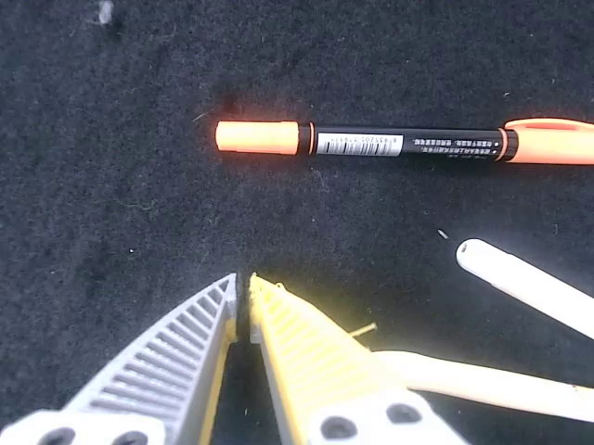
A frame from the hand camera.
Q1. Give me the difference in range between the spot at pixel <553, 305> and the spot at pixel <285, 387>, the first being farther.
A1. 5.8 cm.

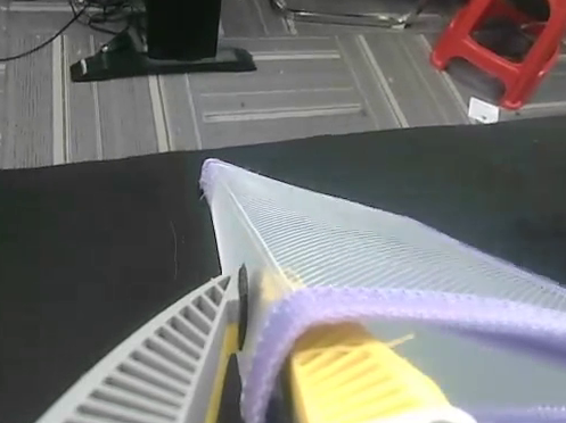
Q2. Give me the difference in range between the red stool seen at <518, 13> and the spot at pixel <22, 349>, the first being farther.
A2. 122.8 cm.

